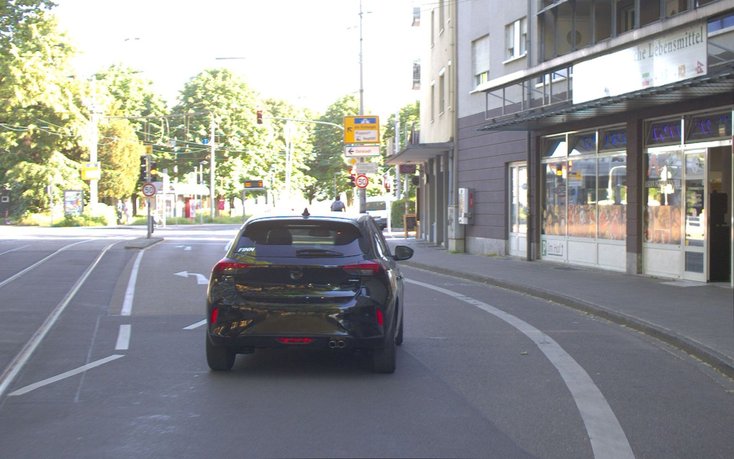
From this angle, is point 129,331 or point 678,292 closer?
point 129,331

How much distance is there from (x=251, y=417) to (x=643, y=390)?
354 centimetres

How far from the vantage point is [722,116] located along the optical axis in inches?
886

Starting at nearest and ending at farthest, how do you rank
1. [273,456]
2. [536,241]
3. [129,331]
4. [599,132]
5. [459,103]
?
[273,456] < [129,331] < [599,132] < [536,241] < [459,103]

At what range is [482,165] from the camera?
124 feet

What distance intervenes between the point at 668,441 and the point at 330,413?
247 cm

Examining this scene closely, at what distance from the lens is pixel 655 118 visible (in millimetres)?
24836

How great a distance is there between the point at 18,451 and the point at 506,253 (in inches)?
1089

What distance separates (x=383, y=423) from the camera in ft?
31.0

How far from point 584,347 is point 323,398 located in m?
5.07

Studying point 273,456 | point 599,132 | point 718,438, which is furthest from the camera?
point 599,132

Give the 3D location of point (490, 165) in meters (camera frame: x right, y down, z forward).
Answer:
(3.55, -1.66, 36.95)

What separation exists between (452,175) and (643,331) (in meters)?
29.6

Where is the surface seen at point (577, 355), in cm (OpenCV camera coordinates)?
(225, 136, 1381)

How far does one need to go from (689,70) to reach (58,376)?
12.0 meters

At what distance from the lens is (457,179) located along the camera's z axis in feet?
141

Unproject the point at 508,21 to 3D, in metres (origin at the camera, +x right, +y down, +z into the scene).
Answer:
(3.85, -5.40, 35.10)

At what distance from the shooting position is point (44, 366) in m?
12.4

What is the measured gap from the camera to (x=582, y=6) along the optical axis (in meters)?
31.5

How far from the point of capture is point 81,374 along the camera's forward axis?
1174 cm

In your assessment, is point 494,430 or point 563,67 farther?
point 563,67

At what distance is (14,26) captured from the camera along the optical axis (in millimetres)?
50841

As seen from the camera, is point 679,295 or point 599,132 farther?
point 599,132
